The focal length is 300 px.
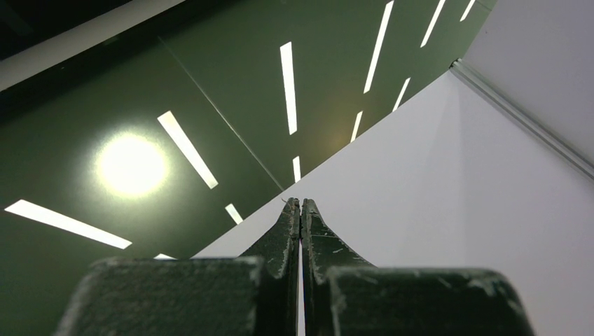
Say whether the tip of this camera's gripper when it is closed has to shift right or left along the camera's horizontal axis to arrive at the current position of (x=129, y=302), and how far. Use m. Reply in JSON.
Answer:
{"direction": "left", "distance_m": 0.018}

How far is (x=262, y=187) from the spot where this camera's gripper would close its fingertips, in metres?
0.913

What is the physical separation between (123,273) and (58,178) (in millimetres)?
1261

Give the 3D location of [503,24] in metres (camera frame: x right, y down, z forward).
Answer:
(0.518, -0.367, 0.767)

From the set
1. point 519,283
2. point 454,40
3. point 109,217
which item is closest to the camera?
point 519,283

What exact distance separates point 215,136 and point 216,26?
0.502 m

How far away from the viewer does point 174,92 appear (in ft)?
3.742

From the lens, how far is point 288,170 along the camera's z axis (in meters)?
1.145

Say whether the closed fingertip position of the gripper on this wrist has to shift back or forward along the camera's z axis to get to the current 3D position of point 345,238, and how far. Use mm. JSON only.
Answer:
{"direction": "forward", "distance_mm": 599}

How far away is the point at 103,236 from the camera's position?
3.134 feet

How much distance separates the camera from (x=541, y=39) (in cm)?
71.6

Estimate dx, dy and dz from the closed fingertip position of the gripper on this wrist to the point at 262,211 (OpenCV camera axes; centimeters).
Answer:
(-10.1, 9.0, 62.3)

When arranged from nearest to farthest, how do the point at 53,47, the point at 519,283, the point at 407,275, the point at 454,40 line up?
the point at 407,275 < the point at 519,283 < the point at 53,47 < the point at 454,40

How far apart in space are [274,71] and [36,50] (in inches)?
34.31

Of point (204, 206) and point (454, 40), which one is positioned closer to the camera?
point (204, 206)

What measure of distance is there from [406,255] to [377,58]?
982mm

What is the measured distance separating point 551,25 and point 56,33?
157.5 centimetres

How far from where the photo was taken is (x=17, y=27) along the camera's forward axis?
3.460 feet

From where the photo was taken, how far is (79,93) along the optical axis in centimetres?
112.9

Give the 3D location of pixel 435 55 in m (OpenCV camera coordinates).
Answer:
(0.692, -0.584, 1.561)

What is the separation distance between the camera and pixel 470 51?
888mm

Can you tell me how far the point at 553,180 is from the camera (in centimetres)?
80.0

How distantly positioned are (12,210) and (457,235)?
1333 mm

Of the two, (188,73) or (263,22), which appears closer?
(188,73)

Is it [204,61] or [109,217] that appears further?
[204,61]

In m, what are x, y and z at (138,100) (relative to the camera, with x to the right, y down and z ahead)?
(-0.612, -0.253, 1.124)

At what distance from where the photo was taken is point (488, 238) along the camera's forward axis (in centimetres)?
74.2
